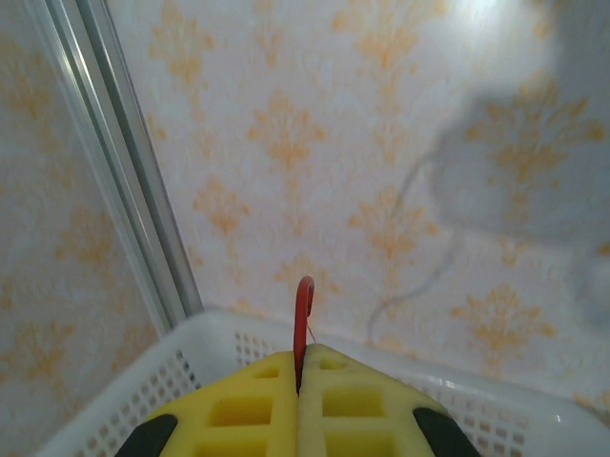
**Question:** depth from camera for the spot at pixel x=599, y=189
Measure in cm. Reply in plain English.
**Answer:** 18.4 cm.

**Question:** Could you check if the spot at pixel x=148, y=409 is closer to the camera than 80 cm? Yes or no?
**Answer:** Yes

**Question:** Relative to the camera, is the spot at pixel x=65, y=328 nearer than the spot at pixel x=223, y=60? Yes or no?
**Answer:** No

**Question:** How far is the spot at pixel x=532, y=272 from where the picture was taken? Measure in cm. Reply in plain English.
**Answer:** That's 21.9 cm.

